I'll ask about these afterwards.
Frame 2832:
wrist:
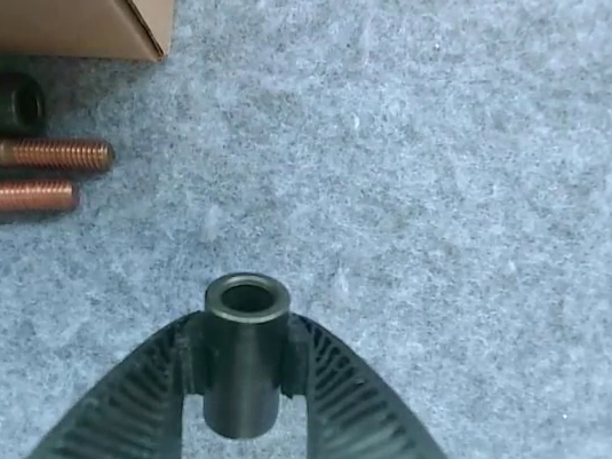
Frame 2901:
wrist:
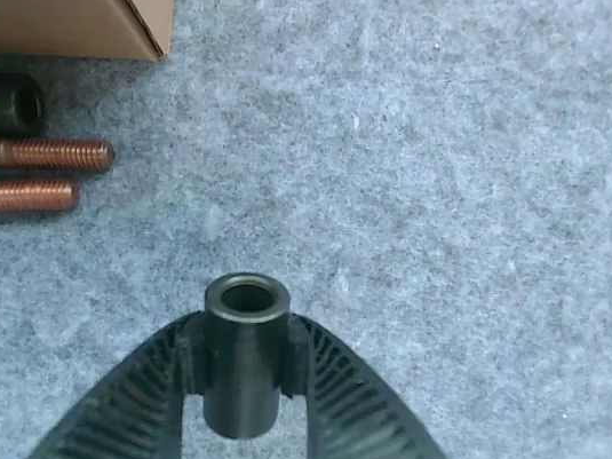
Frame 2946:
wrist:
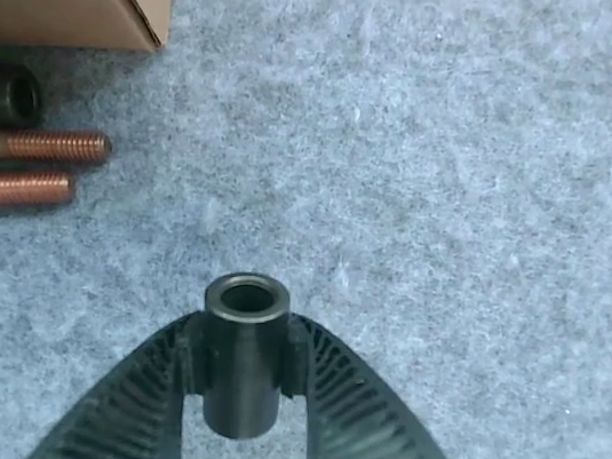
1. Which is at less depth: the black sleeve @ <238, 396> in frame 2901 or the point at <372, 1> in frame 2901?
The black sleeve @ <238, 396> in frame 2901
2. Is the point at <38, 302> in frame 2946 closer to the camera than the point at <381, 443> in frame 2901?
No
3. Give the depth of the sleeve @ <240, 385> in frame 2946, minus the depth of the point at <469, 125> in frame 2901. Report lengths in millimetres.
-48mm
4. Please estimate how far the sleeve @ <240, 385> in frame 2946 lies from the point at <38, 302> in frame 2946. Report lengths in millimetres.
82mm
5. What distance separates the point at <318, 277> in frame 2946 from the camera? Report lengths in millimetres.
156mm
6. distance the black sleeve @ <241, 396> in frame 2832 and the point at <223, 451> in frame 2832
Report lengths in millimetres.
49mm
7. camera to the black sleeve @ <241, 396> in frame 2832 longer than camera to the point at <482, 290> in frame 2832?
No
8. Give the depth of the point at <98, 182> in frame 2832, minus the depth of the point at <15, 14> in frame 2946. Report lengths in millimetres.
26mm
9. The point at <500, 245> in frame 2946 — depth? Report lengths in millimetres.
155mm
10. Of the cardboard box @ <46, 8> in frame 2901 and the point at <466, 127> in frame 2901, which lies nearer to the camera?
The cardboard box @ <46, 8> in frame 2901
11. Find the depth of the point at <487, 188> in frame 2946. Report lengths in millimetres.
157mm
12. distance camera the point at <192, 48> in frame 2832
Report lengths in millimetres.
167mm
